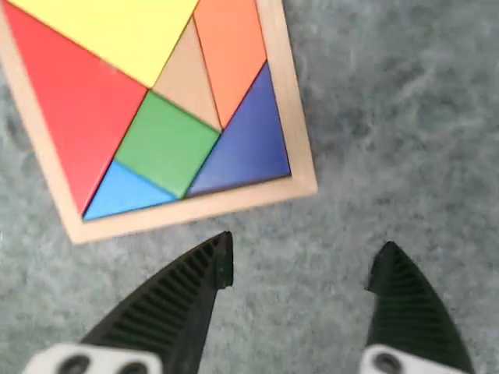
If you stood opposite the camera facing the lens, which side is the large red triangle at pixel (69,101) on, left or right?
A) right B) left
A
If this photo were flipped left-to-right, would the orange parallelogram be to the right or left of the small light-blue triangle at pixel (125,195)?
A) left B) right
A
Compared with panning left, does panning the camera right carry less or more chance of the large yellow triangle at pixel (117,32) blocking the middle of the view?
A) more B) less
B
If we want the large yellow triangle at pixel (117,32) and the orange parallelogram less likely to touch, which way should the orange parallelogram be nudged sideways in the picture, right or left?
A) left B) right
B
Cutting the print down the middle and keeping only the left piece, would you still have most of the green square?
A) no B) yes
B
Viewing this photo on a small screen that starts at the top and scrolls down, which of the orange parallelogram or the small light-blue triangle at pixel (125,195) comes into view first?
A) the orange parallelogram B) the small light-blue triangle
A
